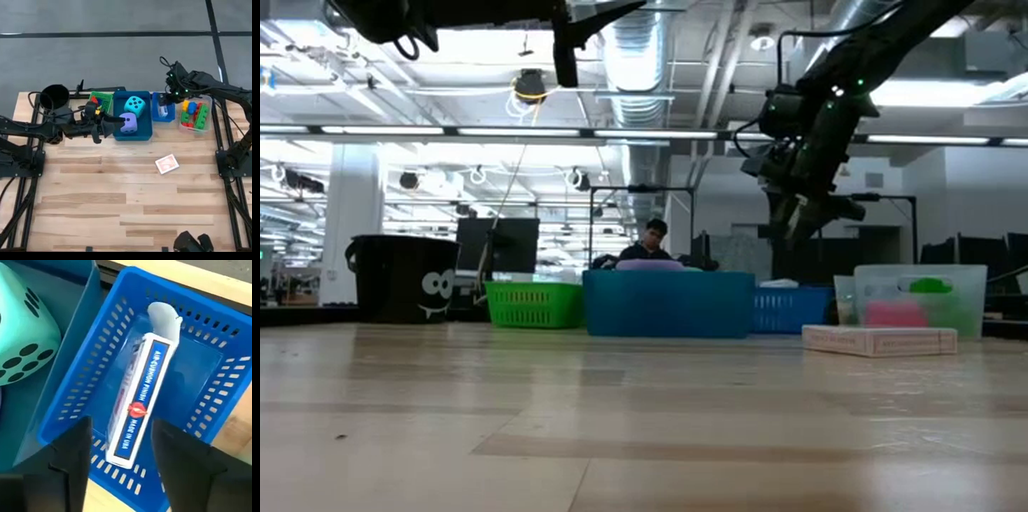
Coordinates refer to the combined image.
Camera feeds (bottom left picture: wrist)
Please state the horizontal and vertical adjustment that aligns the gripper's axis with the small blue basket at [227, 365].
Right 90 millimetres, up 9 millimetres.
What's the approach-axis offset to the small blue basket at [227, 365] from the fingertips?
79 millimetres.
